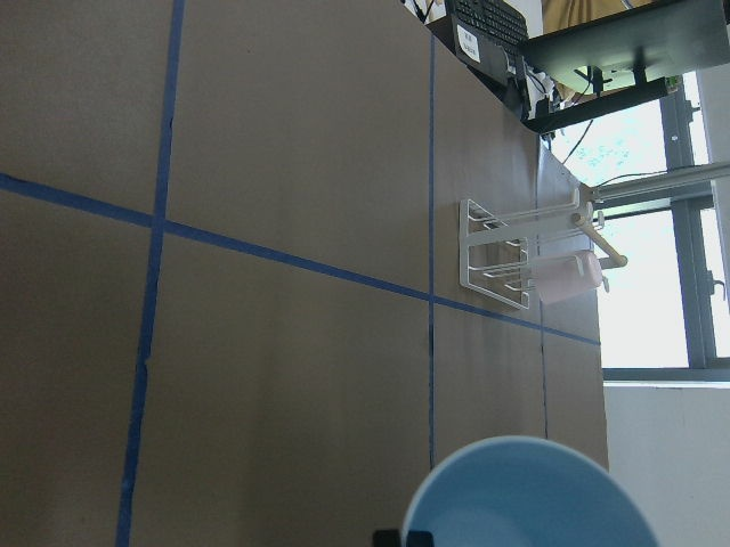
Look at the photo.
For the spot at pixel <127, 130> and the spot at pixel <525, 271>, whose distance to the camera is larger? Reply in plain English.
Looks like the spot at pixel <525, 271>.
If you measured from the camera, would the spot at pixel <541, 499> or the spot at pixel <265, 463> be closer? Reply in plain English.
Pretty sure it's the spot at pixel <541, 499>.
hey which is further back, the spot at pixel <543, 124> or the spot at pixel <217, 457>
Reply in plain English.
The spot at pixel <543, 124> is deeper.
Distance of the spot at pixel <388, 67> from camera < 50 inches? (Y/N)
Y.
